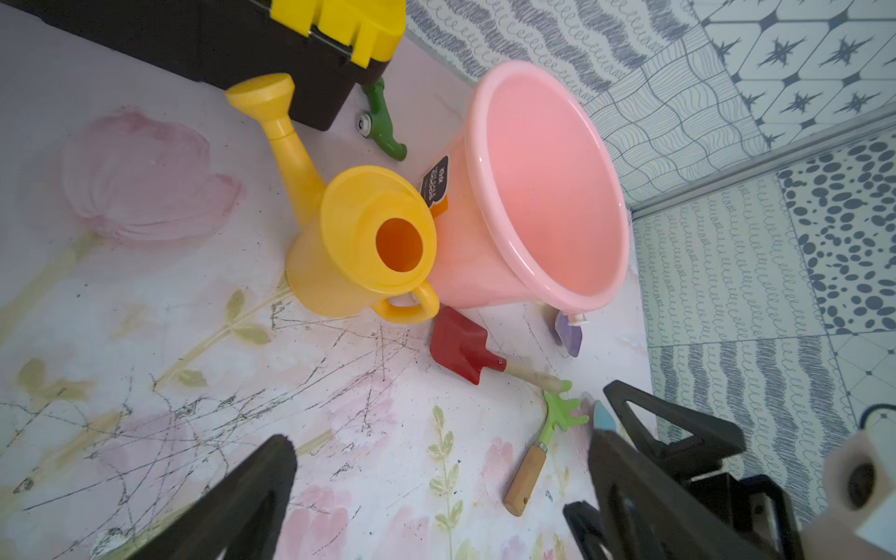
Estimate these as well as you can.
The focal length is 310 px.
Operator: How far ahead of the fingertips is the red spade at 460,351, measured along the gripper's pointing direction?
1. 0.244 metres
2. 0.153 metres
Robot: 1
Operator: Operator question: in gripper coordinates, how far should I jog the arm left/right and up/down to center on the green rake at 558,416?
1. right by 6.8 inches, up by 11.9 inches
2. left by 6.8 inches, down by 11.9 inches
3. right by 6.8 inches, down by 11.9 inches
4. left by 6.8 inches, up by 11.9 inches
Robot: 3
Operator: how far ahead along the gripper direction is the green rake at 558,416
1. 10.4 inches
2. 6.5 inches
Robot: 1
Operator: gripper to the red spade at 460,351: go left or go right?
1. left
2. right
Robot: 2
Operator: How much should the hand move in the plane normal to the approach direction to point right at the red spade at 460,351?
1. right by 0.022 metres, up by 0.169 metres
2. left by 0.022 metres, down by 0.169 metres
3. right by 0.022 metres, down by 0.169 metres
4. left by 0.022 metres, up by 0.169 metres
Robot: 3
